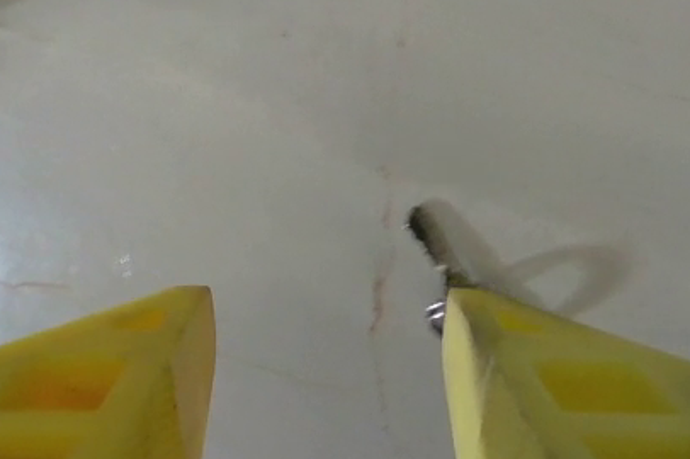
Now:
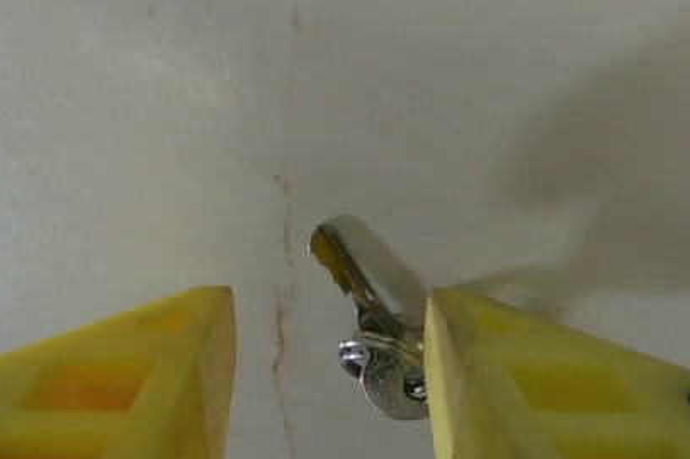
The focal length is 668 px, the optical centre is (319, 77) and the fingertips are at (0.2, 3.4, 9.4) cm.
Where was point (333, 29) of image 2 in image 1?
[430, 48]
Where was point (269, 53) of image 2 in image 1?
[377, 67]
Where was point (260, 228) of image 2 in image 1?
[366, 209]
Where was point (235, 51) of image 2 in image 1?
[350, 65]
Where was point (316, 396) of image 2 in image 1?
[406, 356]
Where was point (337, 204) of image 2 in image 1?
[430, 190]
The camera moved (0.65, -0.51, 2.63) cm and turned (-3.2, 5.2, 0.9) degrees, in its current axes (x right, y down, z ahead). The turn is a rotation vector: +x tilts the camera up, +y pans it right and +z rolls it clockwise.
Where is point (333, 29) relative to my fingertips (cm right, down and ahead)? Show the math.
Same point in image 1: (430, 48)
Lens distortion: small
With the camera's turn undone = (430, 48) rotated by (3.2, -5.2, -0.9) degrees = (368, 10)
Shift in x = 368 - 333 = 35 px
Pixels from centre = 368 - 319 = 49 px
Depth = (focal length * move right - pixels from centre * move ahead) / shift = (668 * 0.65 - 49 * 2.63) / 35 = (434.2 - 128.87) / 35 = 305.33 / 35 = 8.7 cm
Right of the camera = (x - centre x) * depth / focal length = (333 - 319) * 8.7 / 668 = 0.2 cm
Down from the camera = (y - centre y) * depth / focal length = (29 - 77) * 8.7 / 668 = -0.6 cm
From the fingertips = (right, down, depth) - fingertips = (0.2, -0.6, 8.7) - (0.2, 3.4, 9.4) = (0.0, -4.0, -0.7) cm
Between the fingers? no
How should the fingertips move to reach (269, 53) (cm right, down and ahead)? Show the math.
Same point in image 1: (377, 67)
Lens distortion: small
With the camera's turn undone = (377, 67) rotated by (3.2, -5.2, -0.9) degrees = (316, 29)
Shift in x = 316 - 269 = 47 px
Pixels from centre = 316 - 319 = -3 px
Depth = (focal length * move right - pixels from centre * move ahead) / shift = (668 * 0.65 - (-3) * 2.63) / 47 = (434.2 - (-7.89)) / 47 = 442.09 / 47 = 9.4 cm
Right of the camera = (x - centre x) * depth / focal length = (269 - 319) * 9.4 / 668 = -0.7 cm
Down from the camera = (y - centre y) * depth / focal length = (53 - 77) * 9.4 / 668 = -0.3 cm
From the fingertips = (right, down, depth) - fingertips = (-0.7, -0.3, 9.4) - (0.2, 3.4, 9.4) = (-0.9, -3.7, 0.0) cm
Between the fingers? no
